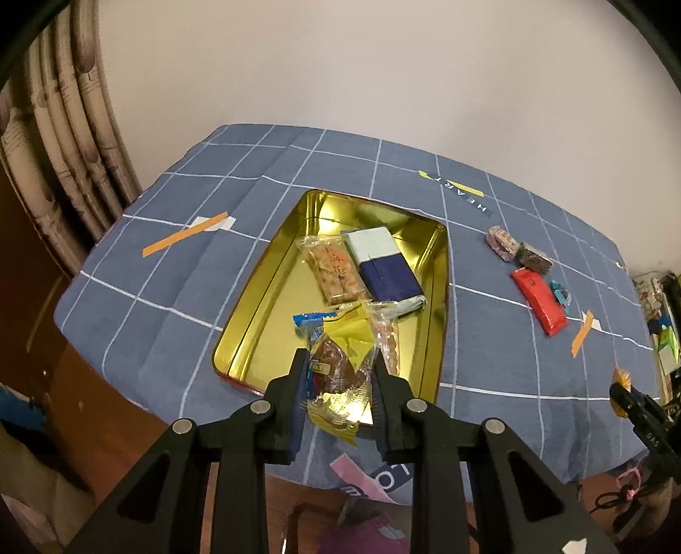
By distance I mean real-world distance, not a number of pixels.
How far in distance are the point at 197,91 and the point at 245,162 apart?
1.093ft

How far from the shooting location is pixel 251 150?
1.503 feet

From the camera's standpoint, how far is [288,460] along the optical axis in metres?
0.061

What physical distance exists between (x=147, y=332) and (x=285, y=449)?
0.258 meters

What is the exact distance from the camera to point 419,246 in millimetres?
330

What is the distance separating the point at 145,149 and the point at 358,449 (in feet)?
3.292

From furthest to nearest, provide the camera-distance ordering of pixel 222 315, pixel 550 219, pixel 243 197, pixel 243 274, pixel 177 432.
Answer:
pixel 550 219
pixel 243 197
pixel 243 274
pixel 222 315
pixel 177 432

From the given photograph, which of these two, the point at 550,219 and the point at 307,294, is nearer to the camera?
the point at 307,294

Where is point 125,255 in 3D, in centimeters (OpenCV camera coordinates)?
(-30.9, -3.5, 28.5)

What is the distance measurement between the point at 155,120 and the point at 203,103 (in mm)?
208

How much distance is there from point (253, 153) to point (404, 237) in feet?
1.115

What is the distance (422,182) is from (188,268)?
39.7 cm

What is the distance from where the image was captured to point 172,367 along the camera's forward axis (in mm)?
209

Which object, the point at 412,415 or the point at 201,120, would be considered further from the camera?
the point at 201,120

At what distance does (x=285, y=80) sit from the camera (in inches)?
17.69

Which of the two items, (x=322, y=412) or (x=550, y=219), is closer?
(x=322, y=412)

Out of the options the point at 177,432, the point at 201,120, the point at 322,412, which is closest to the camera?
the point at 177,432

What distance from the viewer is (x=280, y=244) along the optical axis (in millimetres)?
270

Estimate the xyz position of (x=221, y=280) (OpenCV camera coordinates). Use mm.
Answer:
(-133, 3, 274)

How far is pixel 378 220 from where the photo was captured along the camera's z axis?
0.321 meters

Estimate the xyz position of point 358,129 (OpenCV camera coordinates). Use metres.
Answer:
(0.041, -0.328, 0.518)

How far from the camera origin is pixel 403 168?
457 mm

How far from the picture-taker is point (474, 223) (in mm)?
384
